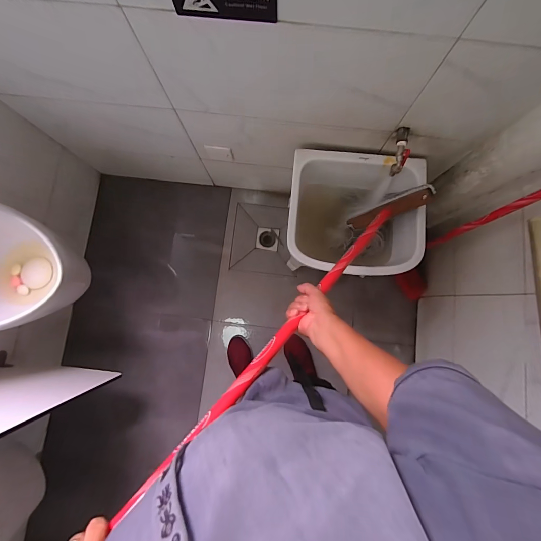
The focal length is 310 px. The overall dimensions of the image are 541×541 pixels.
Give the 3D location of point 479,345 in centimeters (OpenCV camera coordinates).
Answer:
(58.0, 20.7, 86.6)

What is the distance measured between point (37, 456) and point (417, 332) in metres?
1.45

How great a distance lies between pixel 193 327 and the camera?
1285 mm

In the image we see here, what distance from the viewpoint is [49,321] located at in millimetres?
1114

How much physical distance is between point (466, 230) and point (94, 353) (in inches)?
52.72

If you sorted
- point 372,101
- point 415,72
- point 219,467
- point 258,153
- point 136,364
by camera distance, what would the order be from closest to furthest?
point 219,467 → point 415,72 → point 372,101 → point 258,153 → point 136,364

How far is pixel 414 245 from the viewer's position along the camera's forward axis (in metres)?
0.86

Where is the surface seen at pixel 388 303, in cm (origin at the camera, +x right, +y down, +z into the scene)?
(48.9, 13.4, 127.9)

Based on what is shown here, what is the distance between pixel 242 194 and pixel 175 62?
26.85 inches

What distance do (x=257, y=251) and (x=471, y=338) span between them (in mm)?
809

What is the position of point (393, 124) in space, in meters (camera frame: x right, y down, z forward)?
(0.307, -0.366, 0.751)

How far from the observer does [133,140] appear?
1.09 meters

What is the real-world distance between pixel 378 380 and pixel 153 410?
102.8cm

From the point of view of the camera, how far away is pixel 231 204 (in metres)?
1.32

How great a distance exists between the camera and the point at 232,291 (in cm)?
130.7

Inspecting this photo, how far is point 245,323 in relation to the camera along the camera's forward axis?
4.207 feet

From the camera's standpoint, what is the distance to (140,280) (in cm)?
131.6

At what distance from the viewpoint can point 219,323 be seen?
4.215 ft

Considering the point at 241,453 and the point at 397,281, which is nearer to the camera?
the point at 241,453

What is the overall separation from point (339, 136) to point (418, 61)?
0.29 m

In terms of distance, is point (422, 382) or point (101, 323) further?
point (101, 323)

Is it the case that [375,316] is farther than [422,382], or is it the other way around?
[375,316]

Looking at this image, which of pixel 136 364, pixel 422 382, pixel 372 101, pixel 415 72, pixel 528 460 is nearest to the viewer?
pixel 528 460
